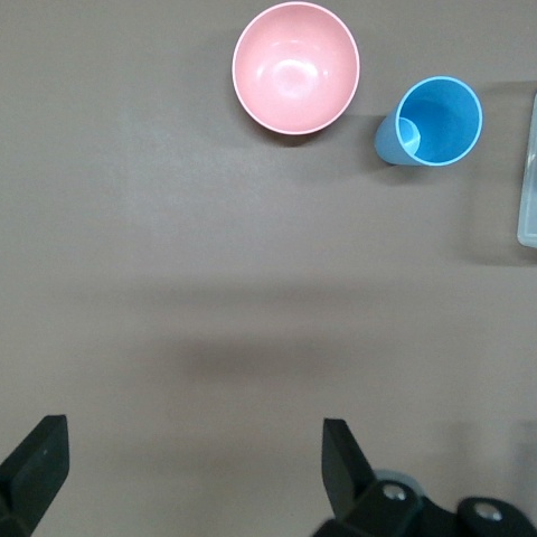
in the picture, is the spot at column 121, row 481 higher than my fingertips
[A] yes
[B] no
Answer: B
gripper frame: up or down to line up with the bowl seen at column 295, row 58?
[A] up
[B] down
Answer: A
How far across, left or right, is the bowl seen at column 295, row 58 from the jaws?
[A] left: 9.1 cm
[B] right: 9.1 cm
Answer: B
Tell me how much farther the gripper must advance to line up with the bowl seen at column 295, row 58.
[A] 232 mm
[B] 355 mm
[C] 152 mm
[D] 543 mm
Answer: B
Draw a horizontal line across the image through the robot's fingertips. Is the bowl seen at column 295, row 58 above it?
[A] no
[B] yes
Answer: B
